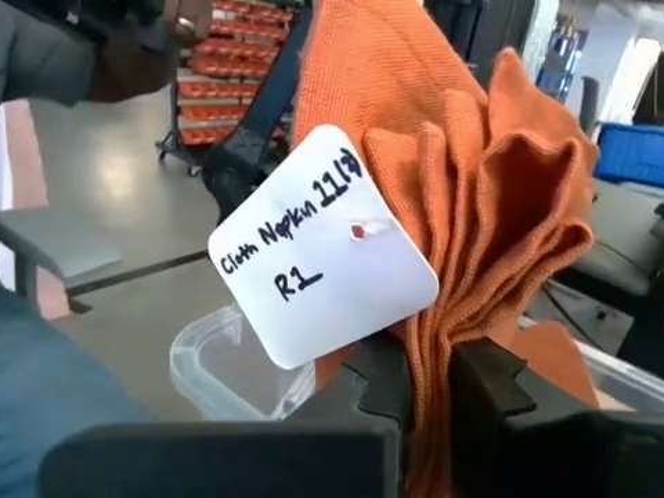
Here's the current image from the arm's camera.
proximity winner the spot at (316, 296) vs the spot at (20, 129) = The spot at (316, 296).
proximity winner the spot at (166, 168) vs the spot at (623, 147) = The spot at (623, 147).
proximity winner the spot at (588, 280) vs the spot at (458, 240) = The spot at (458, 240).
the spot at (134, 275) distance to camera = 6.0 feet.
